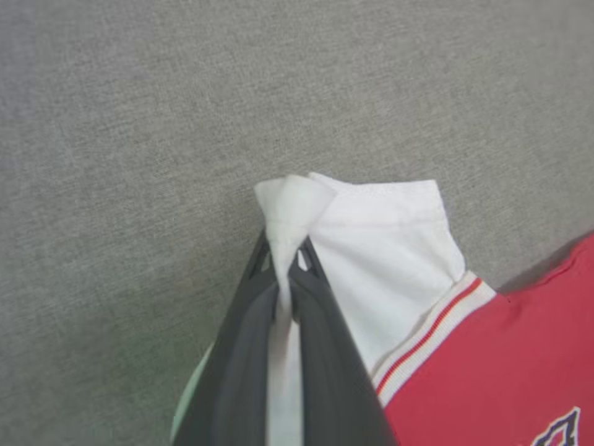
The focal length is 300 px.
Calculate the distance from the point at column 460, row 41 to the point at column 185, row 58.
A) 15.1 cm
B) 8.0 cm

A

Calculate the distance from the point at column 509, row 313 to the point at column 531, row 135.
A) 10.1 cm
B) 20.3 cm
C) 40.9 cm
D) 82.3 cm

A

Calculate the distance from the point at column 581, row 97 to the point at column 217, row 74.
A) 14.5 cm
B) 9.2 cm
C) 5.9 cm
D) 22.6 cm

D

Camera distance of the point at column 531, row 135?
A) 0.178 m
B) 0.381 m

A

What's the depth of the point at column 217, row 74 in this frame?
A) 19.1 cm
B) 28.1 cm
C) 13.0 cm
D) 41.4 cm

C

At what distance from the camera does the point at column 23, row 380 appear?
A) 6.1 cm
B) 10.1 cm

B

